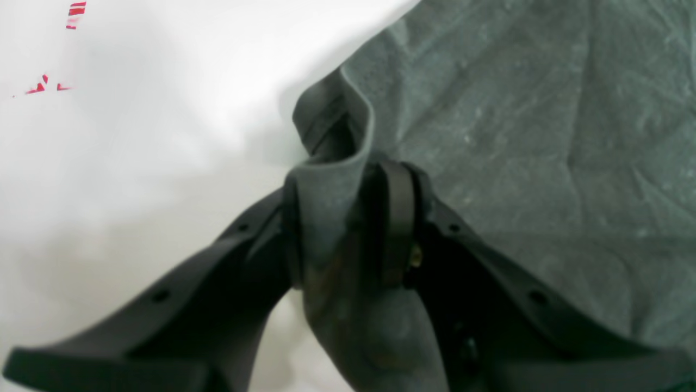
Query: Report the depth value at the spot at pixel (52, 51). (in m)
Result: 0.13 metres
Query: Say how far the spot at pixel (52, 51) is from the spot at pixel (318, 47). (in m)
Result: 0.12 metres
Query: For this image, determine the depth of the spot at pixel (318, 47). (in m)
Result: 0.12 metres
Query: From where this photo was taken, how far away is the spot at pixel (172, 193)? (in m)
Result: 0.12 metres
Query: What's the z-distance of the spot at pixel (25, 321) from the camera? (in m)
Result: 0.12 metres
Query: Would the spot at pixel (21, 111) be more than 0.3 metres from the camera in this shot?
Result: Nope
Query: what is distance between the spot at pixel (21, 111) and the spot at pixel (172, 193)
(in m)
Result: 0.08 metres
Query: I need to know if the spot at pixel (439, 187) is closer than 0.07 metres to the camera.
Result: Nope
